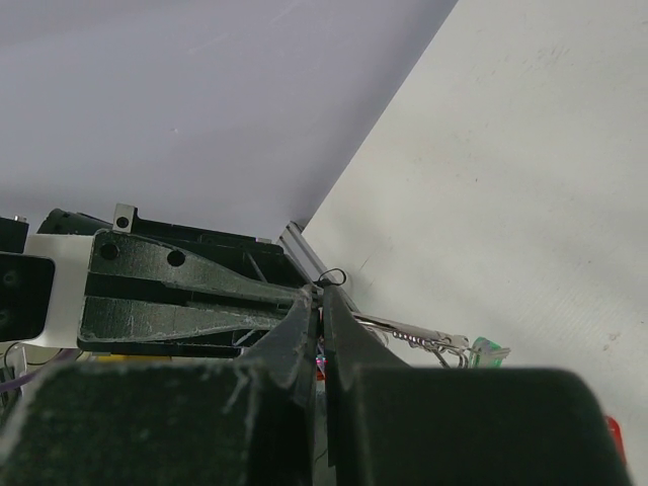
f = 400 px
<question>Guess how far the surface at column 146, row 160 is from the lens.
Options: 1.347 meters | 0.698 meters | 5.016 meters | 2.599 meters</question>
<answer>0.698 meters</answer>
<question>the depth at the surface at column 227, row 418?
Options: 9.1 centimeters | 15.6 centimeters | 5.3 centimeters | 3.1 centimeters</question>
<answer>3.1 centimeters</answer>
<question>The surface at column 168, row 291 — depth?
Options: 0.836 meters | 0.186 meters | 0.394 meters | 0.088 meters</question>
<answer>0.186 meters</answer>
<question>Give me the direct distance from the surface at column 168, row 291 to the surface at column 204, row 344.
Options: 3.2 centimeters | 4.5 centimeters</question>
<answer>3.2 centimeters</answer>
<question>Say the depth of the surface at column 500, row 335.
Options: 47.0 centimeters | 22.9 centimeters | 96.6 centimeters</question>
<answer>47.0 centimeters</answer>
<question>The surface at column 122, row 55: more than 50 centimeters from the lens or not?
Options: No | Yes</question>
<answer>Yes</answer>
